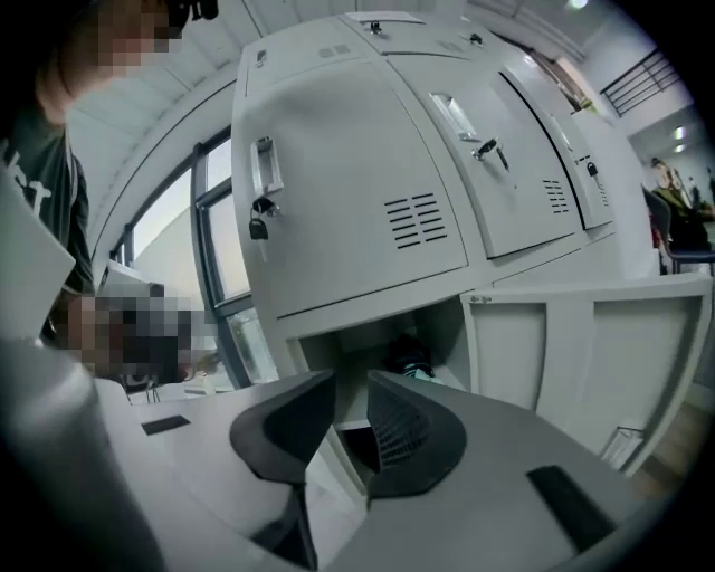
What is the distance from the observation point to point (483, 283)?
187mm

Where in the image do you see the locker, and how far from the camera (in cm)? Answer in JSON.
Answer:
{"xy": [453, 325], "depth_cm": 28.2}

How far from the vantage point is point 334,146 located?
0.622 ft

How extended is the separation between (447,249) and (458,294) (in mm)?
58

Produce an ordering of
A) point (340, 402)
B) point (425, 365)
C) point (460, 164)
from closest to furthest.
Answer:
point (460, 164) → point (340, 402) → point (425, 365)

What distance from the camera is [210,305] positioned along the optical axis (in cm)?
92.9

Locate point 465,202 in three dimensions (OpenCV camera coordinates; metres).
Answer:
(0.140, -0.105, 0.182)

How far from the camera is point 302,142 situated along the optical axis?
0.631 ft

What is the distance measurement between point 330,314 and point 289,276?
0.07m

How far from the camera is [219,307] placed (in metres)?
0.95

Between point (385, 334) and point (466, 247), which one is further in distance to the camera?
point (385, 334)

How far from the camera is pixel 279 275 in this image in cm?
20.6

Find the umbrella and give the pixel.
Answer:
(410,361)

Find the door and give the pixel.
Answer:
(581, 359)

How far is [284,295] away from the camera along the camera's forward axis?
0.678ft

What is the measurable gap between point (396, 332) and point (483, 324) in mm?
434

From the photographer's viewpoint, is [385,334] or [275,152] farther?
[385,334]

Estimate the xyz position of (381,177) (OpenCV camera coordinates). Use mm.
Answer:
(32, -134, 188)

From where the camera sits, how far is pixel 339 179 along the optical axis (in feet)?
0.63

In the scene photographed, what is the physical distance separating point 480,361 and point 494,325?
0.202 ft
